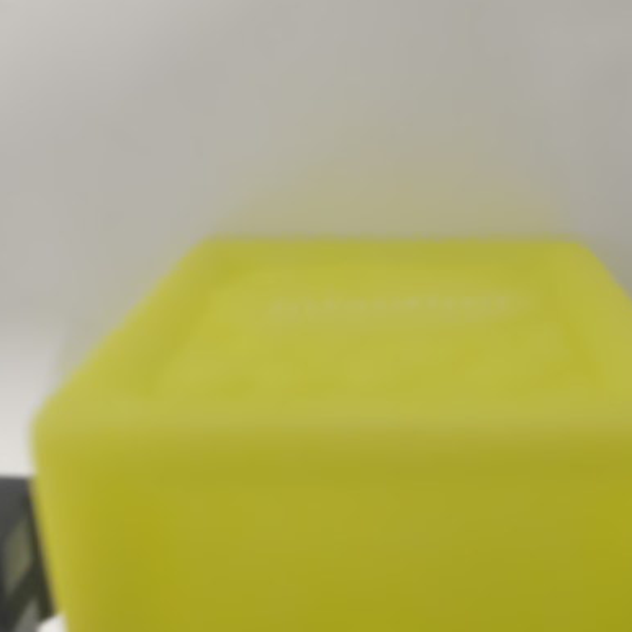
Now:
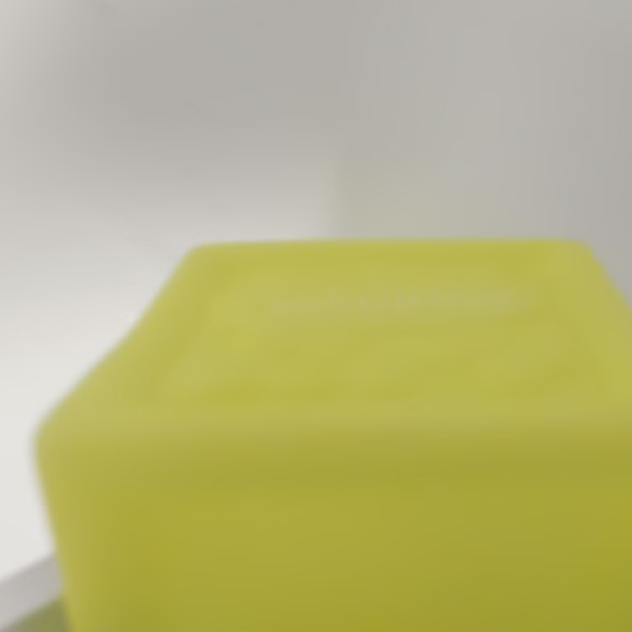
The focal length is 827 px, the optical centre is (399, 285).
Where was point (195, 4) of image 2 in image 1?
out of view
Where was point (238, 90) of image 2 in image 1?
[177, 111]
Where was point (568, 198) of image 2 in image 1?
[615, 253]
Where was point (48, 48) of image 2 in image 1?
out of view
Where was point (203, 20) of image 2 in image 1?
[129, 18]
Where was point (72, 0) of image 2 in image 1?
out of view
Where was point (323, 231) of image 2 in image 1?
hidden
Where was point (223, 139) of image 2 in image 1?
[159, 176]
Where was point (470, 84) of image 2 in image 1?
[487, 103]
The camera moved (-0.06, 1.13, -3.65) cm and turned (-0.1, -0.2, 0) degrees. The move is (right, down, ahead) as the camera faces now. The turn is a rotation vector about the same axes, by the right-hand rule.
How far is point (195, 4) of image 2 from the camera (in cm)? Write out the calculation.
Match in image 1: out of view, so can't triangulate
Depth ≈ 14.2 cm
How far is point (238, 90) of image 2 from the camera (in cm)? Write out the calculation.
Match in image 1: (177, 111)
Lens distortion: small
Without the rotation = (177, 111) rotated by (0.1, 0.2, 0) degrees = (180, 110)
Disparity in x = 180 − 238 = -58 px
Pixels from centre = 180 − 399 = -219 px
Depth = (focal length × move right − pixels from centre × move ahead) ÷ disparity = (827 × (-0.06) − (-219) × (-3.65)) ÷ (-58) = (-49.62 − 799.35) ÷ (-58) = -848.97 ÷ (-58) = 14.6 cm
